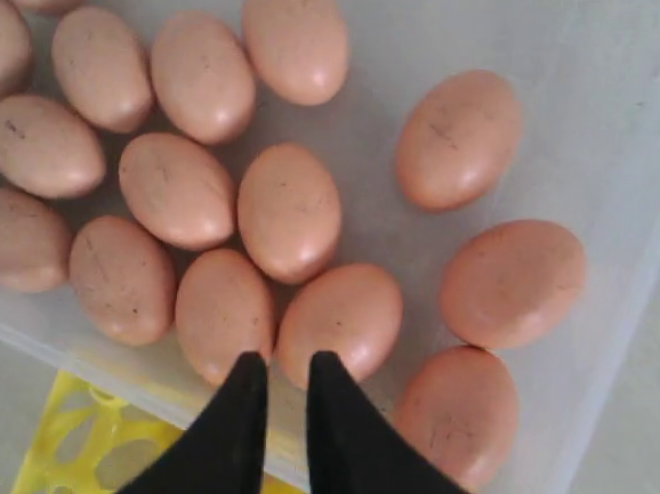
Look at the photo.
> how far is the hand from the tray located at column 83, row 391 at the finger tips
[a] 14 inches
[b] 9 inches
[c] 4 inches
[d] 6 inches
d
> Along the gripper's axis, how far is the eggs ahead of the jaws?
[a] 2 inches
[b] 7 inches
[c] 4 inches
c
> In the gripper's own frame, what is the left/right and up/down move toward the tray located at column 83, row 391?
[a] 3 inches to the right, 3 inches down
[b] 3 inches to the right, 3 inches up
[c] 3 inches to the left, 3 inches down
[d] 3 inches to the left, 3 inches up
c
